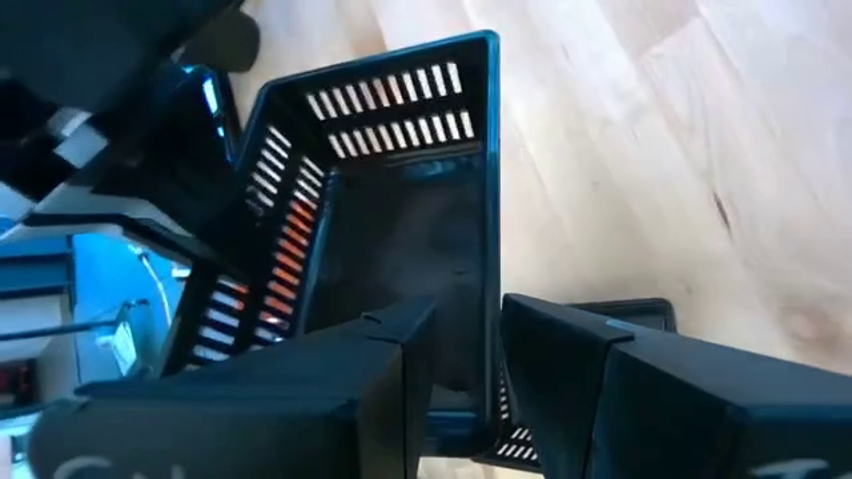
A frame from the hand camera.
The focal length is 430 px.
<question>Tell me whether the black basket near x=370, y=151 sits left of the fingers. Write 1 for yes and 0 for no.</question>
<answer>1</answer>
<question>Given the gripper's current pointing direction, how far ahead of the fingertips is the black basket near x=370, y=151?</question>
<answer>Still 13.7 cm.</answer>
